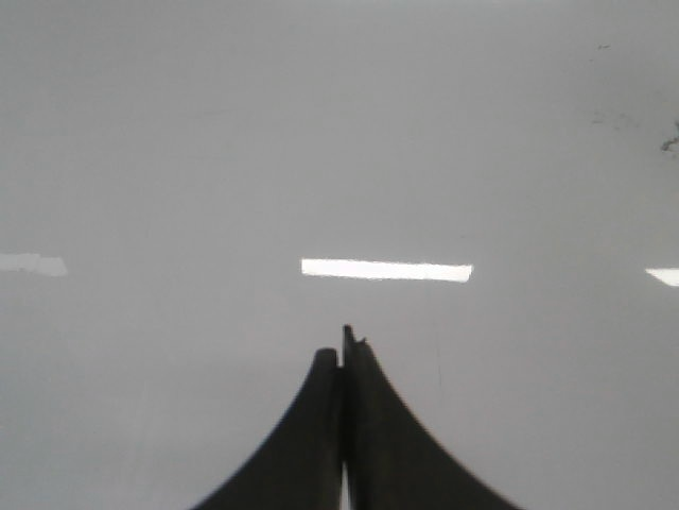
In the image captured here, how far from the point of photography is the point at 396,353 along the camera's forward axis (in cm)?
36.4

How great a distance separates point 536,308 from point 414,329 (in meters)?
0.086

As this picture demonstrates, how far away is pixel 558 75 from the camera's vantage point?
39.2 centimetres

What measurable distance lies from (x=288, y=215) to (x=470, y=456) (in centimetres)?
20.8

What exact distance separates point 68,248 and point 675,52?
0.470 meters

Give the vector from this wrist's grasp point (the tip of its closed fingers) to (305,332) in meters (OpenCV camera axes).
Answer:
(-0.025, 0.031, 0.251)

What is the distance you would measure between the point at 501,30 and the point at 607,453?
31.0cm

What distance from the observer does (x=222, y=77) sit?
1.304 feet

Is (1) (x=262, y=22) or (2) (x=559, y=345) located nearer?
(2) (x=559, y=345)

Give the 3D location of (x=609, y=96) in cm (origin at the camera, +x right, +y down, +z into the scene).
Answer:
(20.2, -10.8, 38.9)

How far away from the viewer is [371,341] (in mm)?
365

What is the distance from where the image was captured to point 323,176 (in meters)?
0.384

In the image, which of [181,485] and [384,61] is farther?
[384,61]

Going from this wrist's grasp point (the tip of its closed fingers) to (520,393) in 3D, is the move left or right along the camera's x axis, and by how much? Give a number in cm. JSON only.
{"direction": "right", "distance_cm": 12.2}

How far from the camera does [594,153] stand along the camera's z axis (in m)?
0.382

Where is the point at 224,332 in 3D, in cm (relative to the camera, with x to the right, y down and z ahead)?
(-7.9, 6.3, 36.8)

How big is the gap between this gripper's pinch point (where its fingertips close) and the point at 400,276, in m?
0.259

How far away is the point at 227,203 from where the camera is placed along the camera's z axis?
38.3cm

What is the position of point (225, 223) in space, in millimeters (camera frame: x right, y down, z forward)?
(-81, -14, 380)

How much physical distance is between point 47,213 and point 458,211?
0.299 m

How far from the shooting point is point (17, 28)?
40.5 cm

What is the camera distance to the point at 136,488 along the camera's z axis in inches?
14.02

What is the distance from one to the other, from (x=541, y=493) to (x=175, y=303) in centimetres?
28.0

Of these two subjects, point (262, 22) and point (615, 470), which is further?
point (262, 22)

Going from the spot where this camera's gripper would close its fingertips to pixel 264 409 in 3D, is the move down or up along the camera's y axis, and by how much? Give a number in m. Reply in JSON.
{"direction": "down", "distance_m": 0.083}
